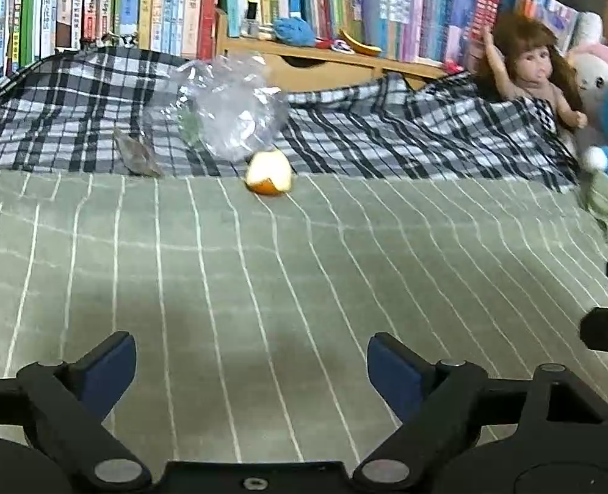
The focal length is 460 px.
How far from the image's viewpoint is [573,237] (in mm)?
469

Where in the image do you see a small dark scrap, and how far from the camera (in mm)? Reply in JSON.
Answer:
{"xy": [136, 155], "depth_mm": 411}

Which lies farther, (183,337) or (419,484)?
(183,337)

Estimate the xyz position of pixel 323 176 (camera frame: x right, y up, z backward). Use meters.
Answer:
(0.020, 0.070, -0.454)

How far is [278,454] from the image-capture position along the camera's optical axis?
211mm

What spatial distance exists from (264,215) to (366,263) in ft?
0.298

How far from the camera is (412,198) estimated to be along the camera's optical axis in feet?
1.483

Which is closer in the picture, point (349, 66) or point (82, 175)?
point (82, 175)

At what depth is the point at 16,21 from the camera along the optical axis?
18.42 inches

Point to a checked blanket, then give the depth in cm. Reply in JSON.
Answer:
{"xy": [378, 131], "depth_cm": 60.3}

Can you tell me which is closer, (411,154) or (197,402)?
(197,402)

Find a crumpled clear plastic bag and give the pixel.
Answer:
(231, 113)

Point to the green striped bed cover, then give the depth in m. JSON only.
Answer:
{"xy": [195, 270], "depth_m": 0.306}

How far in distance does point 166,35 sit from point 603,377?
25.75 inches

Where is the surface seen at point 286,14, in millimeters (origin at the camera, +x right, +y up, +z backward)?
(-20, 354, -641)

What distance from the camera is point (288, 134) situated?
537 mm

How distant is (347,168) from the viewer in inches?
19.31

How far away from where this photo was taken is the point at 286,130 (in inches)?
21.32

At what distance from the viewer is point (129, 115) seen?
0.519m

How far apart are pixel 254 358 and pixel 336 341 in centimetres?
5.4

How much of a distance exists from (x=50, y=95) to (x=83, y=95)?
0.045 meters

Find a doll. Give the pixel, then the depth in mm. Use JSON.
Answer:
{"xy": [532, 69], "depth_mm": 620}

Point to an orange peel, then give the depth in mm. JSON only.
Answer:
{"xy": [269, 173], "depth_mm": 417}
